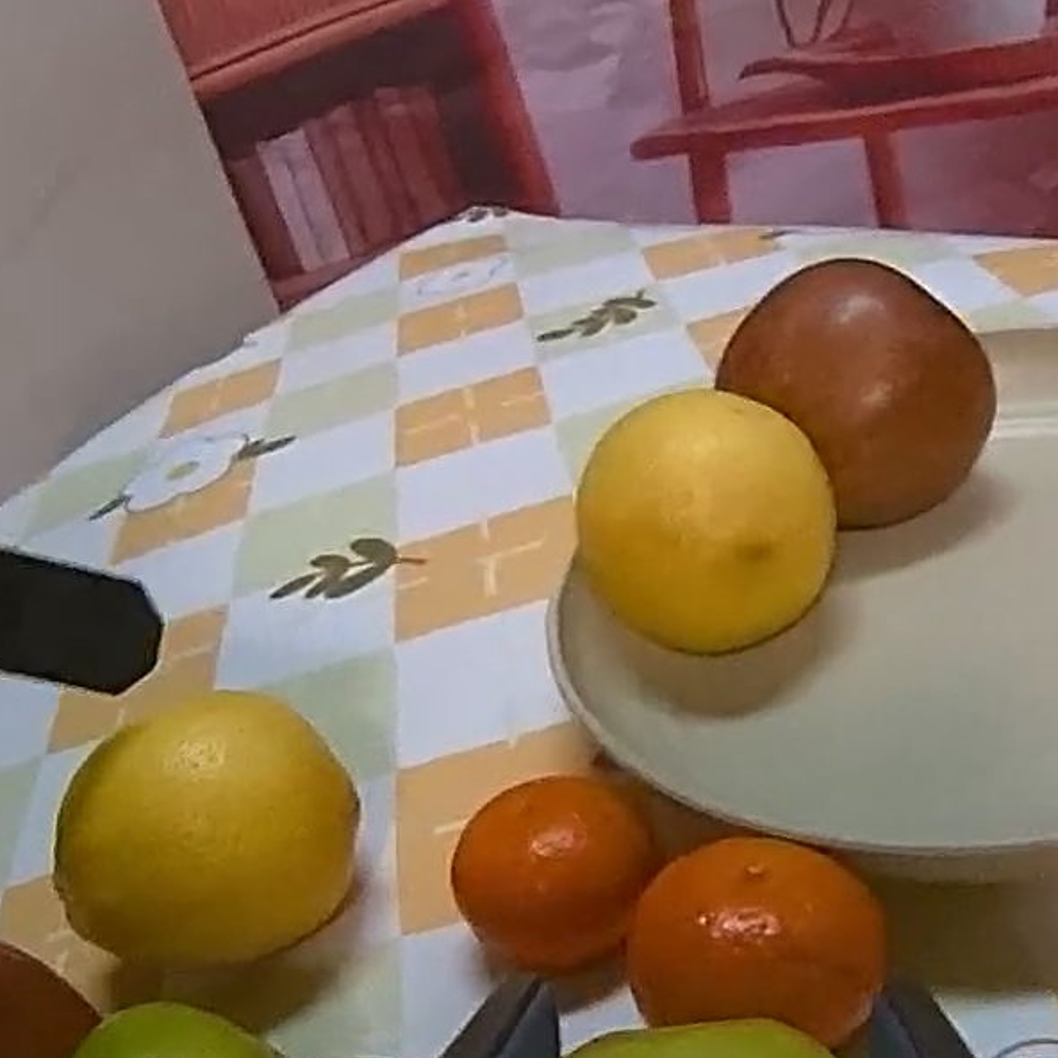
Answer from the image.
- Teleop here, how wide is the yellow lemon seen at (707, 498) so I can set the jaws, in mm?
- 55 millimetres
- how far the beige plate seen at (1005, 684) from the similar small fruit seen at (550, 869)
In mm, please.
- 102 millimetres
